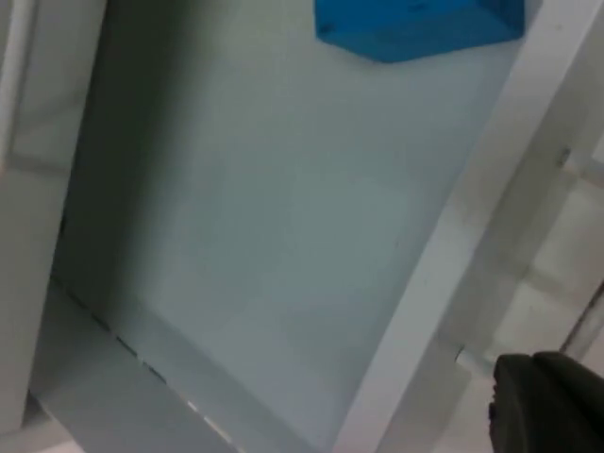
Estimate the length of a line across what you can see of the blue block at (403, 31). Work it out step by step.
Real size ≈ 6.7 cm
Edges: (315, 31), (523, 31)
Apparent size = 523 - 315 = 208 px
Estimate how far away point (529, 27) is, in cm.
18.9
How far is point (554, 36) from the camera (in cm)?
13.6
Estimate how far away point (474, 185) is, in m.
0.15
